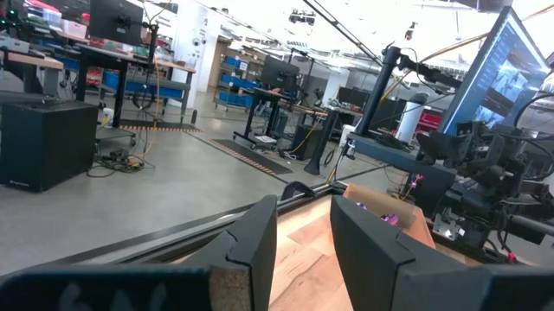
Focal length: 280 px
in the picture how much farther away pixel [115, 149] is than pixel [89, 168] About 2.0 feet.
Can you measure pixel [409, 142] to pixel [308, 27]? About 18.4 feet.
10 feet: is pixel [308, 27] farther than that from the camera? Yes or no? Yes.
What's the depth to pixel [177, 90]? About 16.6 feet.
